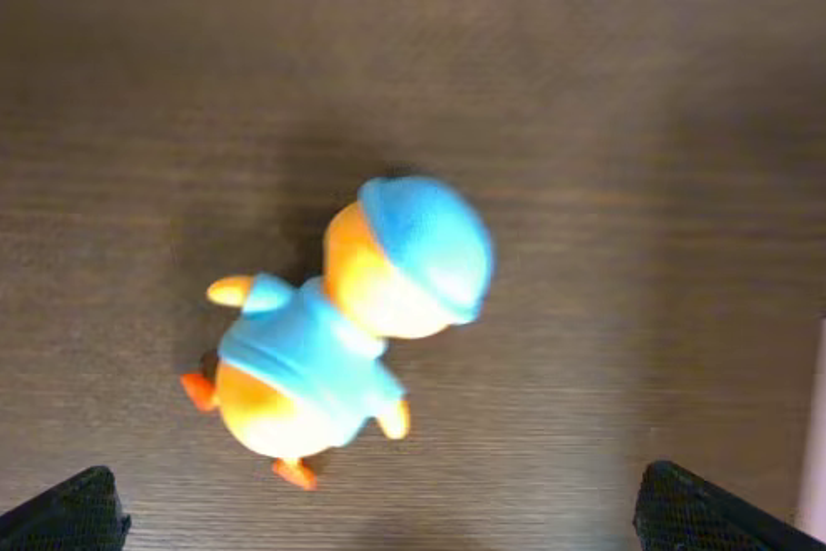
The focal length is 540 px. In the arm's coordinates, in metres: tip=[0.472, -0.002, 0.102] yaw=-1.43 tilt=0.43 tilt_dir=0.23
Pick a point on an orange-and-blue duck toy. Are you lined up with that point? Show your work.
Orange-and-blue duck toy: at (304, 384)
Where the gripper would land: (393, 393)
Gap right in the picture ≈ -0.027 m
Gap up in the picture ≈ 0.007 m
Picture right, in the arm's axes = (cos(yaw), sin(yaw)) = (cos(-1.43), sin(-1.43)) = (0.140, -0.990)
Picture up, in the arm's axes = (-sin(yaw), cos(yaw)) = (0.990, 0.140)
Move = gap right · picture right + gap up · picture up = -0.027 · (0.140, -0.990) + 0.007 · (0.990, 0.140) = (0.003, 0.028) m
Goal = tip + move = (0.472, -0.002) + (0.003, 0.028) = (0.475, 0.026) m
Length of the move = √(0.003² + 0.028²) = 0.028 m
Lined up (within 0.02 m)? 0.028 ≥ 0.02, so no
